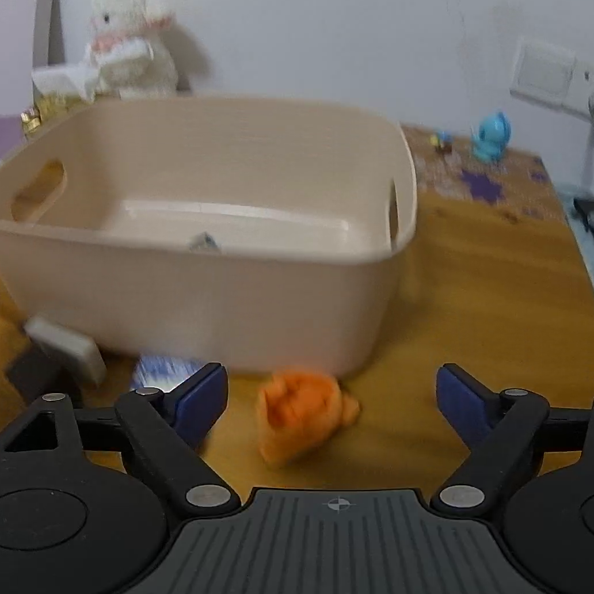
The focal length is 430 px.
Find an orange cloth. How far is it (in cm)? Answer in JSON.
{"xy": [300, 406], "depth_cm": 23.9}
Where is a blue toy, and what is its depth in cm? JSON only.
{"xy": [492, 136], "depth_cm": 53.1}
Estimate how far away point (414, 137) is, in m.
0.59
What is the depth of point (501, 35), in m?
0.51
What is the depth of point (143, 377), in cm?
24.3
